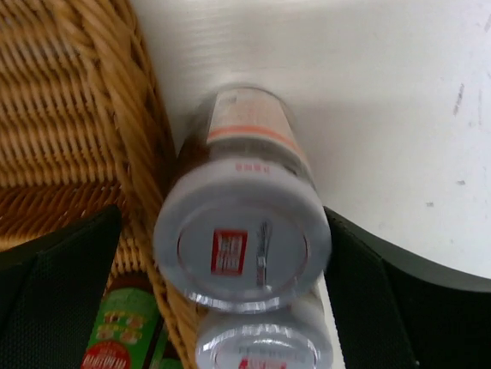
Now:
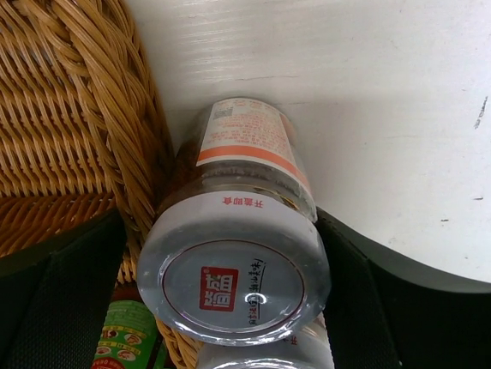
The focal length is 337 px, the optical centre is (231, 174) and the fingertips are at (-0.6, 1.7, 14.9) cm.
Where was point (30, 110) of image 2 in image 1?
[36, 101]
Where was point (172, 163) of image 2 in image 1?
[172, 151]
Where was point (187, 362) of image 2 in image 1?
[186, 342]
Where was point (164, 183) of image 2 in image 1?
[166, 167]
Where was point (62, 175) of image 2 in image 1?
[67, 165]
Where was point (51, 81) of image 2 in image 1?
[58, 73]
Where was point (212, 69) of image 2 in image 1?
[211, 61]
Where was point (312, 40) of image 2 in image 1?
[305, 36]
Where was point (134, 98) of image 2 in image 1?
[137, 85]
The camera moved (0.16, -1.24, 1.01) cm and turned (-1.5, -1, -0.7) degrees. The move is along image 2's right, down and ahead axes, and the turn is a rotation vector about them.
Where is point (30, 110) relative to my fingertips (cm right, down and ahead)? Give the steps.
Match in image 1: (36, 101)
Lens distortion: small
Corrected for the turn = (36, 101) rotated by (1.5, 1, 0.7) degrees = (44, 90)
Disparity in y = 90 - 110 = -20 px
Pixels from centre = 90 - 174 = -84 px
Depth = (focal length * move down - pixels from centre * move ahead) / disparity = (337 * (-1.24) - (-84) * 1.01) / (-20) = (-417.88 - (-84.84)) / (-20) = -333.04 / (-20) = 16.7 cm
Right of the camera: about -10.2 cm
Down from the camera: about -3.2 cm
Offset = (right, down, depth) - fingertips = (-10.2, -3.2, 16.7) - (-0.6, 1.7, 14.9) = (-9.6, -4.9, 1.8) cm
If I closed now, would that point be between the fingertips? no
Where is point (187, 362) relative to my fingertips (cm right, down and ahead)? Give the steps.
Match in image 1: (186, 342)
Lens distortion: small
Corrected for the turn = (186, 342) rotated by (1.5, 1, 0.7) degrees = (191, 330)
Disparity in y = 330 - 362 = -32 px
Pixels from centre = 330 - 174 = 156 px
Depth = (focal length * move down - pixels from centre * move ahead) / disparity = (337 * (-1.24) - 156 * 1.01) / (-32) = (-417.88 - 157.56) / (-32) = -575.44 / (-32) = 18.0 cm
Right of the camera = (x - centre x) * depth / focal length = (187 - 231) * 18.0 / 337 = -2.4 cm
Down from the camera = (y - centre y) * depth / focal length = (362 - 174) * 18.0 / 337 = 10.0 cm
Offset = (right, down, depth) - fingertips = (-2.4, 10.0, 18.0) - (-0.6, 1.7, 14.9) = (-1.8, 8.3, 3.1) cm
If I closed now, would that point be between the fingertips? no
